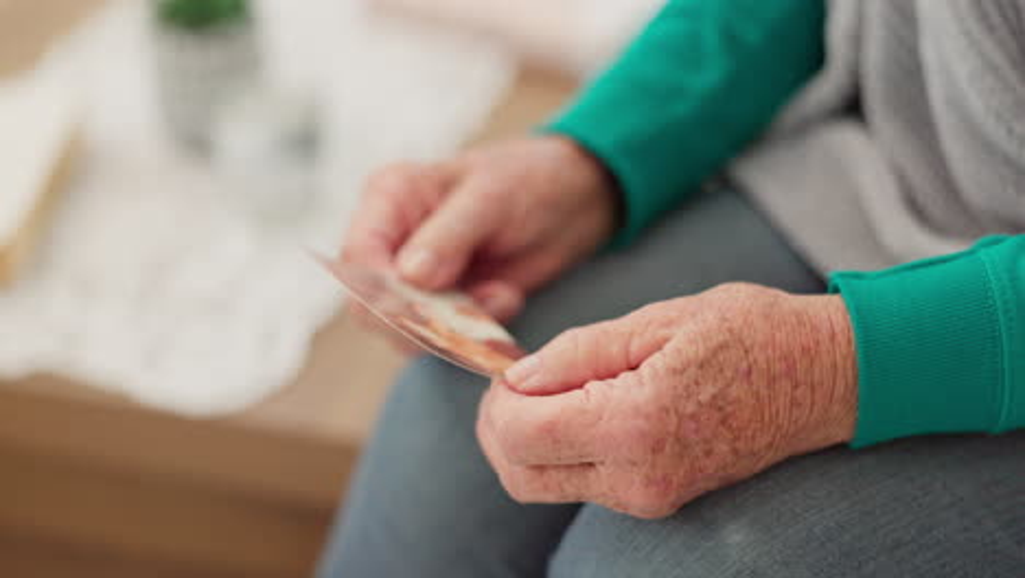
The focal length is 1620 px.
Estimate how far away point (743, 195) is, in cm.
69.9
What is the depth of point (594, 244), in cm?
70.4
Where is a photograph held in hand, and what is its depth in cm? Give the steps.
Position in the image: (430, 318)
Edge pixels: (314, 257), (515, 360)
Span in pixels = √((515 - 314)² + (360 - 257)²) = 226 px
Actual span ≈ 8.5 cm
Distance = focal length × actual span / span in pixels = 1620 × 8.5 / 226 = 60.9 cm
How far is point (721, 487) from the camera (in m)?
0.55
